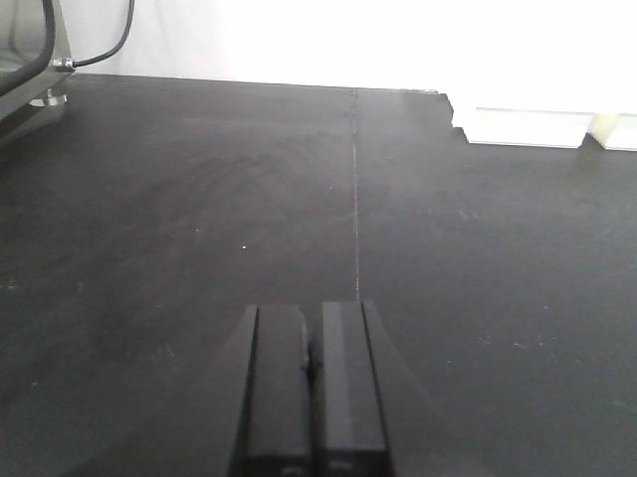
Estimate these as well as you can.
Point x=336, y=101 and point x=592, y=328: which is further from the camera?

Point x=336, y=101

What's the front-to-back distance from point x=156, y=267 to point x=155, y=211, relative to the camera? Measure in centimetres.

6.9 cm

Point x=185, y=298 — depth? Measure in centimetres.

35.1 cm

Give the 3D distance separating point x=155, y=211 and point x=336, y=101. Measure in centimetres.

35.9 cm

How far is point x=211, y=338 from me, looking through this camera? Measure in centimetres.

32.0 cm

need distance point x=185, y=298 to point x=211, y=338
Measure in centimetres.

4.5 cm

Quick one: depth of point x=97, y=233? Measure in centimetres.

41.6 cm

